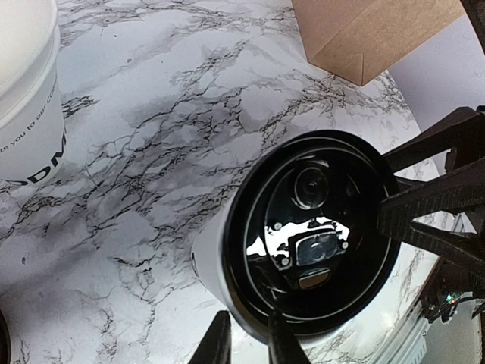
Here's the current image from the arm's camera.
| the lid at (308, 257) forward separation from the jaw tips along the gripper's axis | 26 mm |
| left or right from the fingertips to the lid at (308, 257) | Right |
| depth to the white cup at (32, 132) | 94 mm |
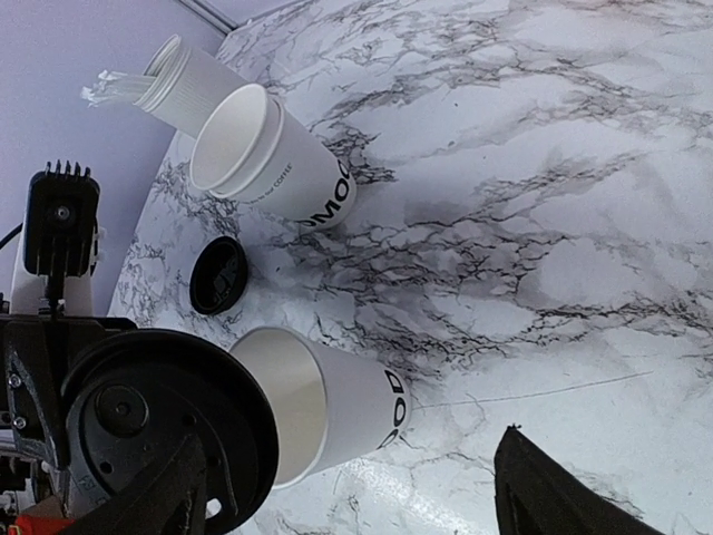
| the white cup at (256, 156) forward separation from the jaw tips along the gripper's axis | 187 mm |
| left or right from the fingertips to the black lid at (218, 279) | Left |
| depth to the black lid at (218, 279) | 423 mm |
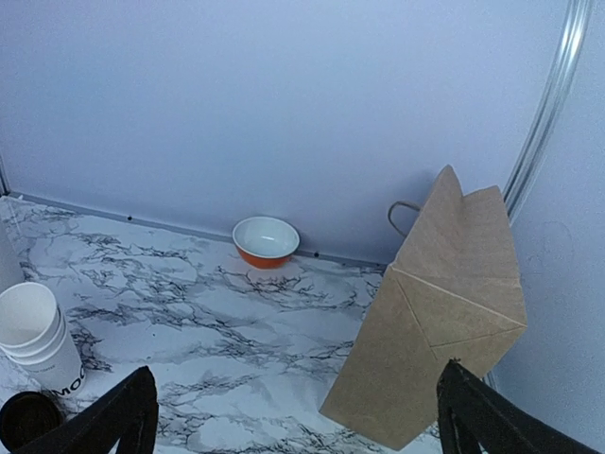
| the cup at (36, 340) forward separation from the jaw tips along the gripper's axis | 106 mm |
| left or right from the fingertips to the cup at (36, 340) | Left |
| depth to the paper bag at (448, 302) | 213 mm |
